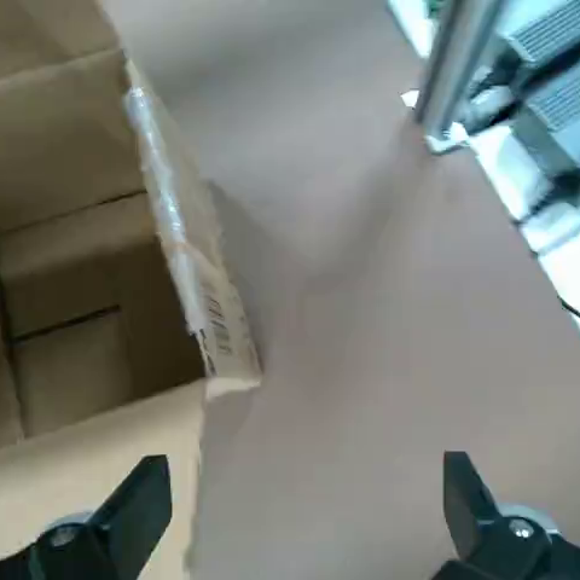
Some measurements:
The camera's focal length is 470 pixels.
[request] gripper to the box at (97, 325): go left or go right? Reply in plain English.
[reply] Left.
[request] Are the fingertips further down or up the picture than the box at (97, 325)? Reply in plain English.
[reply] In the picture, the fingertips appear further down.
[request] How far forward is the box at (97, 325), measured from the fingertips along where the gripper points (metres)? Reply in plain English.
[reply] 0.299 m more.
